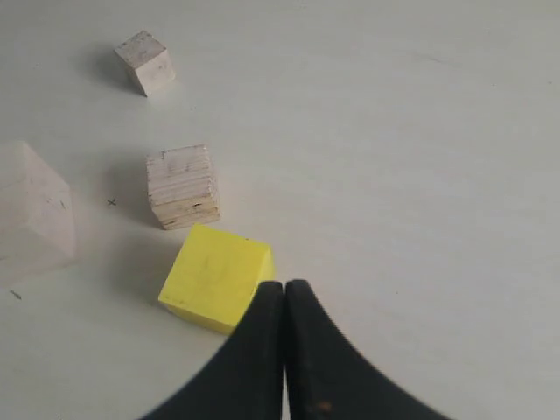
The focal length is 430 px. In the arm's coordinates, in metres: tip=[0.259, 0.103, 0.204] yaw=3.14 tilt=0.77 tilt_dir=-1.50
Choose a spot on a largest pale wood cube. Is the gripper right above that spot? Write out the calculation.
Largest pale wood cube: pixel (31, 215)
Where the gripper would land: (296, 357)
Error right in the image ≈ -0.186 m
Error up in the image ≈ 0.091 m
Image right, in the arm's axes = (cos(yaw), sin(yaw)) = (cos(3.14), sin(3.14)) = (-1.000, 0.002)
Image up, in the arm's axes = (-sin(yaw), cos(yaw)) = (-0.002, -1.000)
Move = error right · image right + error up · image up = -0.186 · (-1.000, 0.002) + 0.091 · (-0.002, -1.000) = (0.186, -0.091) m
New position = tip + move = (0.259, 0.103) + (0.186, -0.091) = (0.445, 0.012) m
Distance to move = √(0.186² + (-0.091)²) = 0.207 m
Lined up (within 0.02 m)? 0.207 ≥ 0.02, so no
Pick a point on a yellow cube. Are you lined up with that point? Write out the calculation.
Yellow cube: pixel (217, 276)
Where the gripper would land: (296, 357)
Error right in the image ≈ -0.053 m
Error up in the image ≈ 0.048 m
Image right, in the arm's axes = (cos(yaw), sin(yaw)) = (cos(3.14), sin(3.14)) = (-1.000, 0.002)
Image up, in the arm's axes = (-sin(yaw), cos(yaw)) = (-0.002, -1.000)
Move = error right · image right + error up · image up = -0.053 · (-1.000, 0.002) + 0.048 · (-0.002, -1.000) = (0.053, -0.048) m
New position = tip + move = (0.259, 0.103) + (0.053, -0.048) = (0.312, 0.055) m
Distance to move = √(0.053² + (-0.048)²) = 0.072 m
Lined up (within 0.02 m)? 0.072 ≥ 0.02, so no
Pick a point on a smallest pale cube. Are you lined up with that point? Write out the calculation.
Smallest pale cube: pixel (146, 60)
Where the gripper would land: (296, 357)
Error right in the image ≈ -0.141 m
Error up in the image ≈ 0.266 m
Image right, in the arm's axes = (cos(yaw), sin(yaw)) = (cos(3.14), sin(3.14)) = (-1.000, 0.002)
Image up, in the arm's axes = (-sin(yaw), cos(yaw)) = (-0.002, -1.000)
Move = error right · image right + error up · image up = -0.141 · (-1.000, 0.002) + 0.266 · (-0.002, -1.000) = (0.140, -0.266) m
New position = tip + move = (0.259, 0.103) + (0.140, -0.266) = (0.399, -0.163) m
Distance to move = √(0.140² + (-0.266)²) = 0.301 m
Lined up (within 0.02 m)? 0.301 ≥ 0.02, so no
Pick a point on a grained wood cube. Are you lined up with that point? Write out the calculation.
Grained wood cube: pixel (182, 185)
Where the gripper would land: (296, 357)
Error right in the image ≈ -0.089 m
Error up in the image ≈ 0.125 m
Image right, in the arm's axes = (cos(yaw), sin(yaw)) = (cos(3.14), sin(3.14)) = (-1.000, 0.002)
Image up, in the arm's axes = (-sin(yaw), cos(yaw)) = (-0.002, -1.000)
Move = error right · image right + error up · image up = -0.089 · (-1.000, 0.002) + 0.125 · (-0.002, -1.000) = (0.089, -0.125) m
New position = tip + move = (0.259, 0.103) + (0.089, -0.125) = (0.348, -0.022) m
Distance to move = √(0.089² + (-0.125)²) = 0.153 m
Lined up (within 0.02 m)? 0.153 ≥ 0.02, so no
